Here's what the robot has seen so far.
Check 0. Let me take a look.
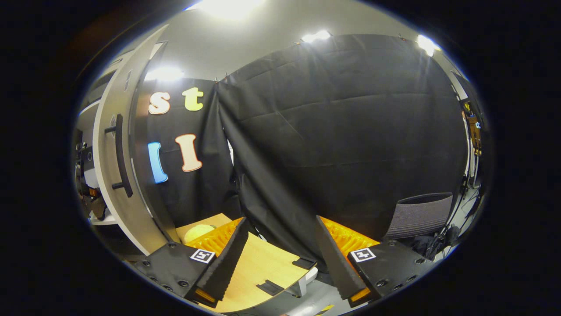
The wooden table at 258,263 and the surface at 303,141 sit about 27.2 in from each other.
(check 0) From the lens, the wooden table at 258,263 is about 15.8 in away.
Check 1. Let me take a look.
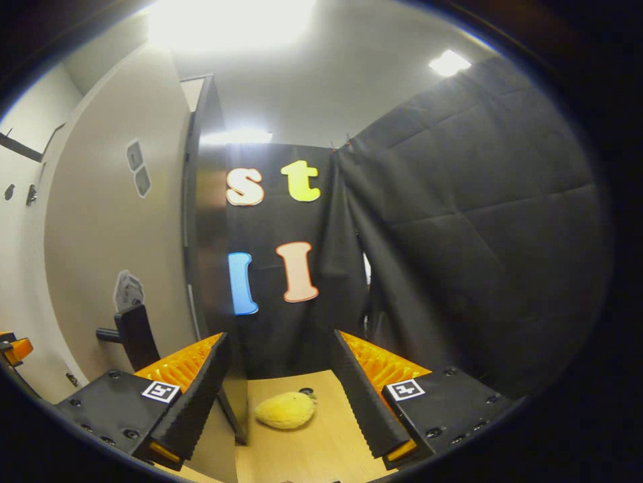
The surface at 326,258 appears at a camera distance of 42.1 in.
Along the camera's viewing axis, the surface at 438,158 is 25.2 in out.
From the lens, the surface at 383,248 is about 36.7 in away.
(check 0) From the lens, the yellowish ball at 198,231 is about 18.9 in away.
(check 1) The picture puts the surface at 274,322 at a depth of 34.7 in.
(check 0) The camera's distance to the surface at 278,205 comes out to 33.3 in.
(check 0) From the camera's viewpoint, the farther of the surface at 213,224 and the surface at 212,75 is the surface at 212,75.
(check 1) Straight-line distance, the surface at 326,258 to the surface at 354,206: 13.7 in.
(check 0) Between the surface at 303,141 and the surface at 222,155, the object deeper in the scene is the surface at 222,155.
